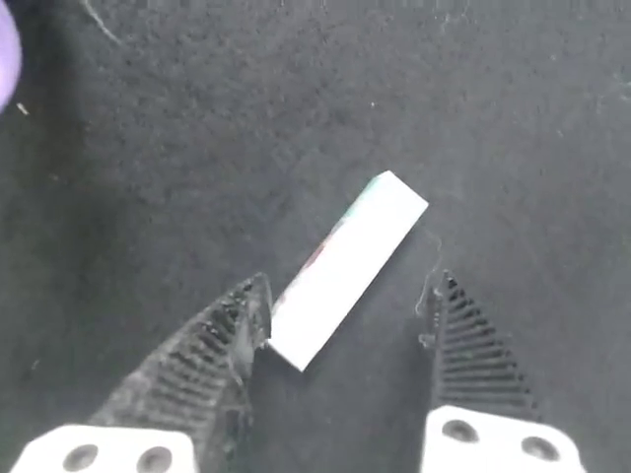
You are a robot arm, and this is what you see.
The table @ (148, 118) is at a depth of 15 centimeters.
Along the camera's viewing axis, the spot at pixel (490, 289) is 16 centimeters out.
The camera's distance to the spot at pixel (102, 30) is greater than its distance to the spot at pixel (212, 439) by 7 centimeters.
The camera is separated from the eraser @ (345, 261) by 15 centimeters.
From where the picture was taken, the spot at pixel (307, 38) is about 16 centimeters away.
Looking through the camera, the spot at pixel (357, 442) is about 16 centimeters away.
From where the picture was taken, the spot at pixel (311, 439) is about 16 centimeters away.
